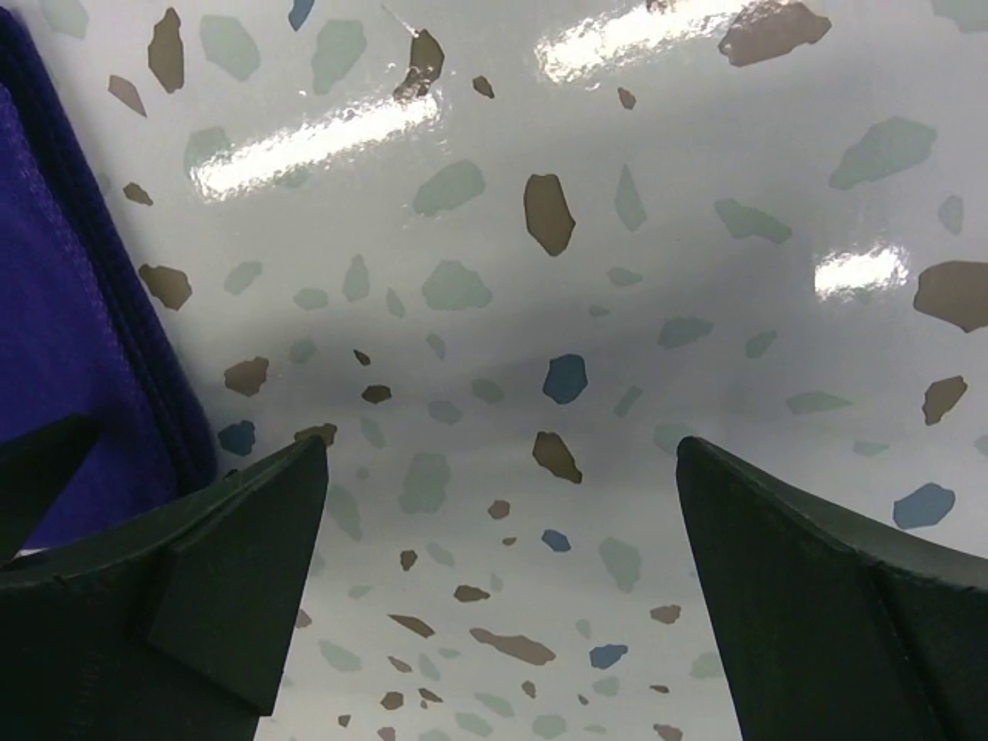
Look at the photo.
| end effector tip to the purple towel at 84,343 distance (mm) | 148 |
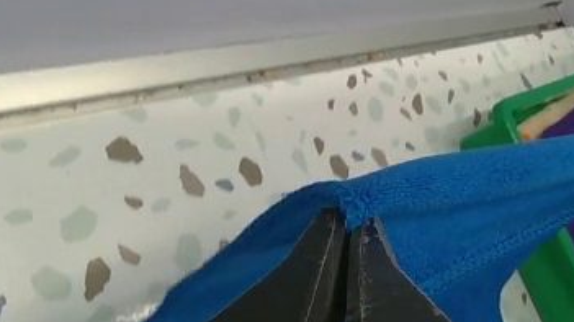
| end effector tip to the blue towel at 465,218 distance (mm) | 35 |
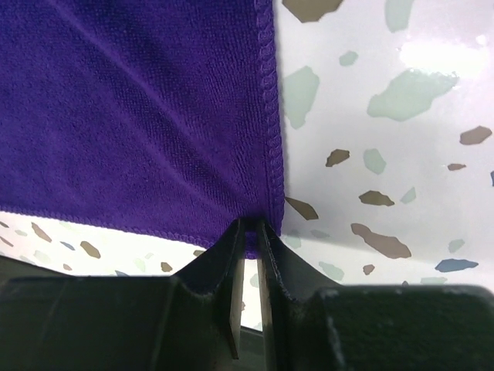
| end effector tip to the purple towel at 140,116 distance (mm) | 71 |
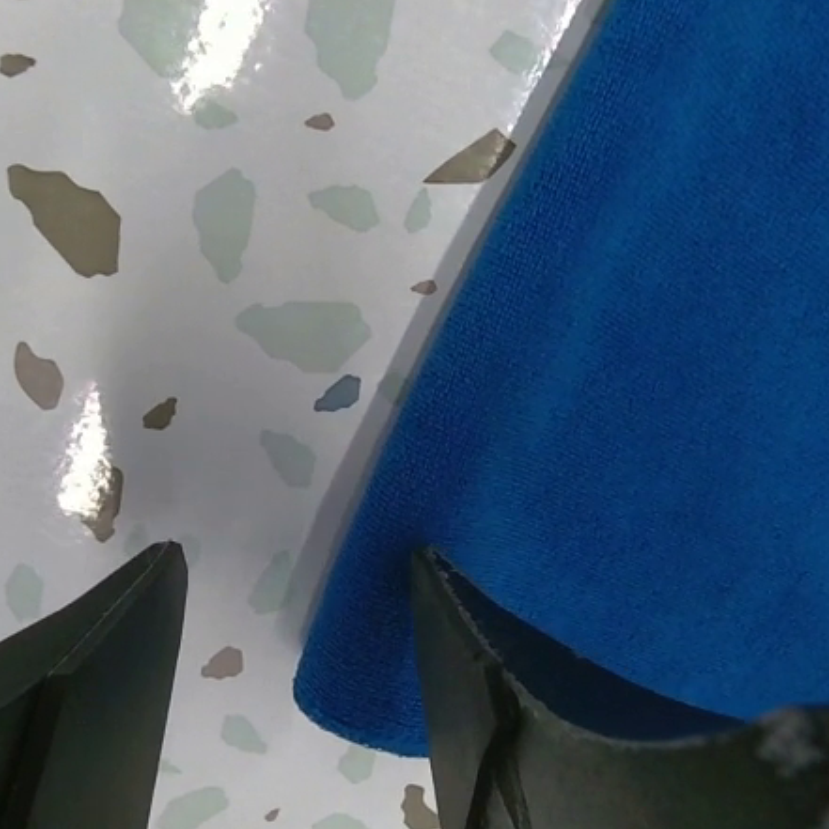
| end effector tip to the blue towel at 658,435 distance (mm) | 87 |
